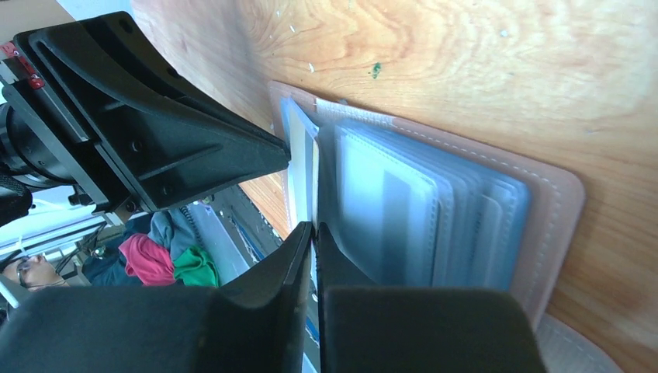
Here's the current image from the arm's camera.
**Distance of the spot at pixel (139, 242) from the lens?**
84.2 centimeters

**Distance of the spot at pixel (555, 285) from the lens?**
8.4 centimeters

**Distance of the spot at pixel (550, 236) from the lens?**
7.9 centimeters

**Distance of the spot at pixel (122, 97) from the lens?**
15.6 centimeters

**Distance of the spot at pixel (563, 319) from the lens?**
8.5 centimeters

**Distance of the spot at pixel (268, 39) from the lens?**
17.6 centimeters

